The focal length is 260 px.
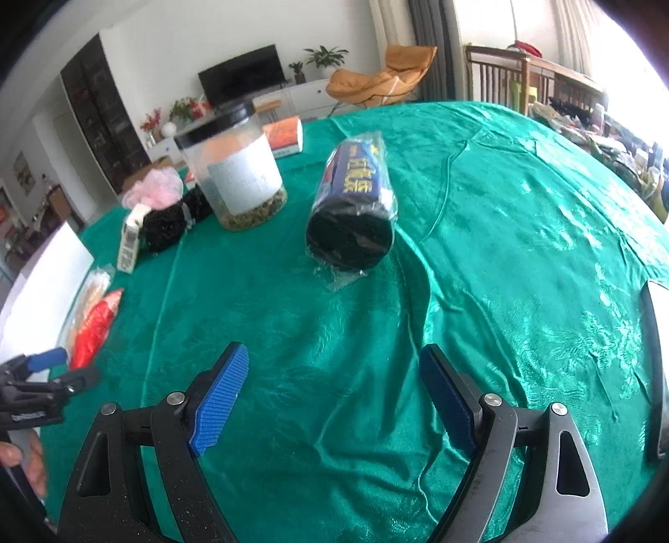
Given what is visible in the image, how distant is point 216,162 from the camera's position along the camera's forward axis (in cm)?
19.0

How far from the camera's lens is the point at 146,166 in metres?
2.069

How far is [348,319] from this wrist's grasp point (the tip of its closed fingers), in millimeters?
30

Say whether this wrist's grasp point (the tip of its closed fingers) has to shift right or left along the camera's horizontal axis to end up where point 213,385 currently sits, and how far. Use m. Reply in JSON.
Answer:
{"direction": "left", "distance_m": 0.042}

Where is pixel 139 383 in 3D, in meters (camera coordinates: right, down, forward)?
(-0.152, 0.084, 0.151)

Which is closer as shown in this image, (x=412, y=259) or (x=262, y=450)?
(x=262, y=450)

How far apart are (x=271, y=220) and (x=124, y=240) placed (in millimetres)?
181

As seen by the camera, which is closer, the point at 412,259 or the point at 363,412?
the point at 363,412

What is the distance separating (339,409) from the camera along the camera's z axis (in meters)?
0.120

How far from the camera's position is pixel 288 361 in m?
0.145

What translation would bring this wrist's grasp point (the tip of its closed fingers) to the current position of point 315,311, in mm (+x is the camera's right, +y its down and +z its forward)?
(-11, -14, 35)

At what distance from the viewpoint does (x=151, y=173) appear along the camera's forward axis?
266 mm

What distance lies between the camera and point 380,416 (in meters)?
0.113

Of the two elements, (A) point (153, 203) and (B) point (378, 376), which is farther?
(A) point (153, 203)

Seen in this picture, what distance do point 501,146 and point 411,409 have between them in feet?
1.170

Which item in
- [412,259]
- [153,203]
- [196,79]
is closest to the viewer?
[412,259]

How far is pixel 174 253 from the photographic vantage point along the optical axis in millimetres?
253

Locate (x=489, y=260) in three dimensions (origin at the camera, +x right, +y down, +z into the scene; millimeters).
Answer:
(113, -11, 159)

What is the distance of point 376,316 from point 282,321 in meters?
0.060

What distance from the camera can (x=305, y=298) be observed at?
0.565 ft

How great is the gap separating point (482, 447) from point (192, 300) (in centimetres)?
21.8

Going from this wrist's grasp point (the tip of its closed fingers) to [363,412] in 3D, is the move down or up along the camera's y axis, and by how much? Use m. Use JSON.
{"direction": "down", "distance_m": 0.031}

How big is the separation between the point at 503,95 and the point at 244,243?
218.7 centimetres

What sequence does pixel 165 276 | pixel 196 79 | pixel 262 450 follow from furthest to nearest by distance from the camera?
pixel 196 79 → pixel 165 276 → pixel 262 450

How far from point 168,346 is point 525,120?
2.209 feet

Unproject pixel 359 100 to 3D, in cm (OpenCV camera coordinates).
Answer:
(19.6, -120.4, 146.3)

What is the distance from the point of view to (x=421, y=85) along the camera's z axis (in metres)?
1.837
